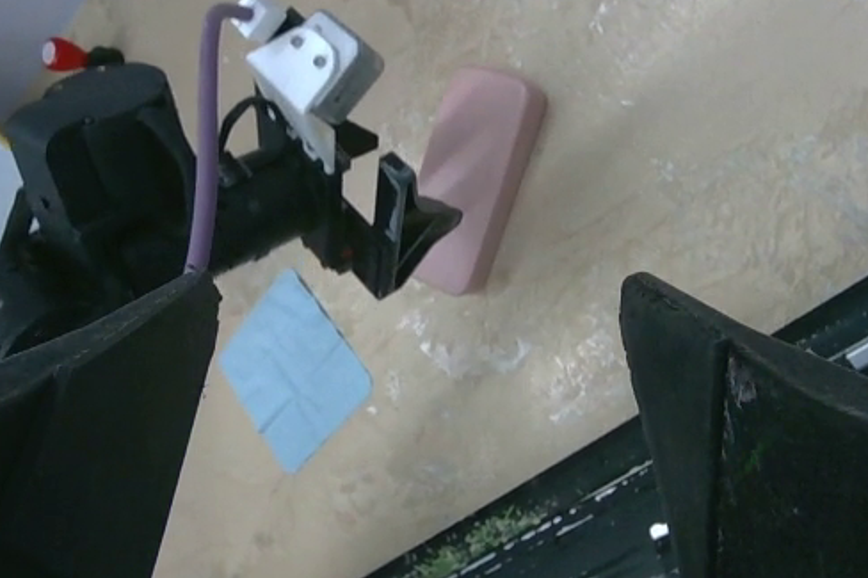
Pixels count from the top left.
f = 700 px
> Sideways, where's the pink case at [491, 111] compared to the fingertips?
right 5 cm
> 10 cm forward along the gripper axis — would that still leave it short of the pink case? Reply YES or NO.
YES
